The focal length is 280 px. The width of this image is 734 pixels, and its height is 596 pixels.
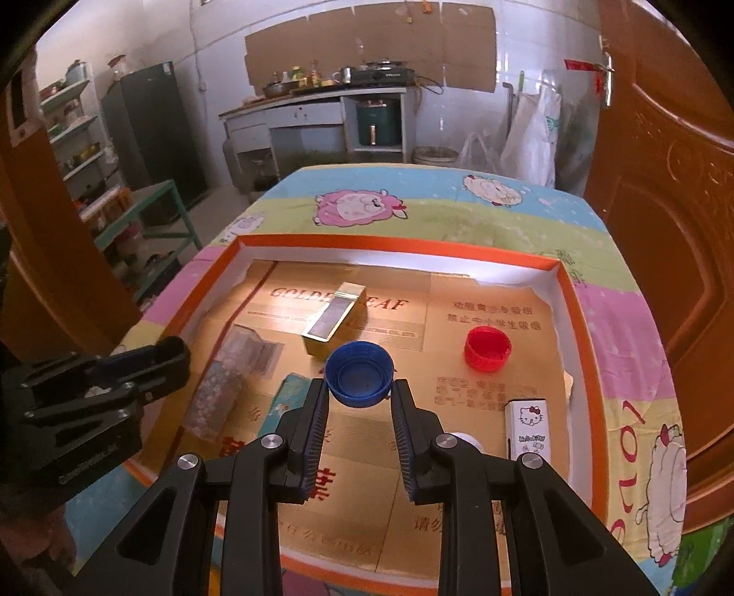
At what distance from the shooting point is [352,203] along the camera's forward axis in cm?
34.7

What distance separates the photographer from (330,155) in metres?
1.667

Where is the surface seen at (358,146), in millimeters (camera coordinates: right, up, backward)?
(-23, 975, -1448)

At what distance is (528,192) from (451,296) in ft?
0.971

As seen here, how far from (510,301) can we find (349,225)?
0.628 feet

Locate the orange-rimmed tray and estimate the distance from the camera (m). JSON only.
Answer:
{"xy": [399, 245], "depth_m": 0.224}

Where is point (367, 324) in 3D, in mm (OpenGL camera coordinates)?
(4, -8, -200)

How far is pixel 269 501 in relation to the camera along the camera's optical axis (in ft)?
0.176

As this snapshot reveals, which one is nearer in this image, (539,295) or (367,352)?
(367,352)

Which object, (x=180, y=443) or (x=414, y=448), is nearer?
(x=414, y=448)

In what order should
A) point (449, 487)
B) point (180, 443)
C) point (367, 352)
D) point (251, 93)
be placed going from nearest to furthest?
point (449, 487)
point (367, 352)
point (180, 443)
point (251, 93)

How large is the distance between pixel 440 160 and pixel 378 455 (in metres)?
1.673

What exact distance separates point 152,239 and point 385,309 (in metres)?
2.278

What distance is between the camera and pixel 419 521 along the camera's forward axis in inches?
4.51

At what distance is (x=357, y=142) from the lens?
143.9 centimetres

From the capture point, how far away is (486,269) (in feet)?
0.702

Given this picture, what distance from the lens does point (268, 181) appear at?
179.3 cm

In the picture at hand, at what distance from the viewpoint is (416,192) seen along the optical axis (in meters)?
0.354

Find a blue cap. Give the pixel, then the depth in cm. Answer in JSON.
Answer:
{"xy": [359, 375], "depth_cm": 12.8}
